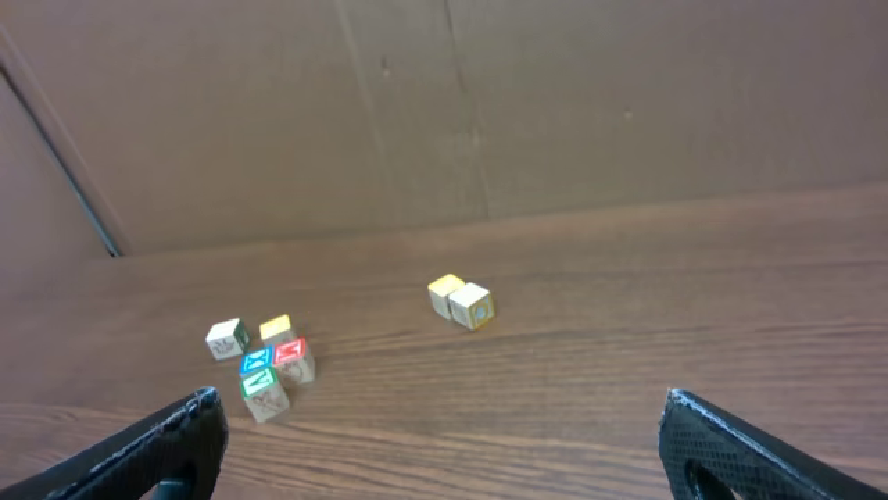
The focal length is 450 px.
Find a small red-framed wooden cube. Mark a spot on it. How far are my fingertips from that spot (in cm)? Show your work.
Where the fingertips would meet: pixel (439, 413), depth ≈ 9.5 cm
Small red-framed wooden cube: pixel (294, 361), depth ≈ 40.9 cm
Ahead = object depth - fingertip depth = 40.9 - 9.5 = 31.4 cm
Right of the fingertips ≈ -13.2 cm
Down from the fingertips ≈ 6.9 cm
Straight-line distance = √(ahead² + right² + down²) = √(31.4² + (-13.2)² + 6.9²) = 34.8 cm
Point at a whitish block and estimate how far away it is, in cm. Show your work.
Pixel: (264, 393)
Edges: (254, 374), (274, 415)
Size in pixels = √((274 - 254)² + (415 - 374)²) = 46 px
Real size ≈ 4.0 cm
Distance from the camera = focal length × real size / size in pixels = 450 × 4.0 / 46 = 39.1 cm
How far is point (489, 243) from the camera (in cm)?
58.6
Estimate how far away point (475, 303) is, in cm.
42.3
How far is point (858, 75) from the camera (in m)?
0.466
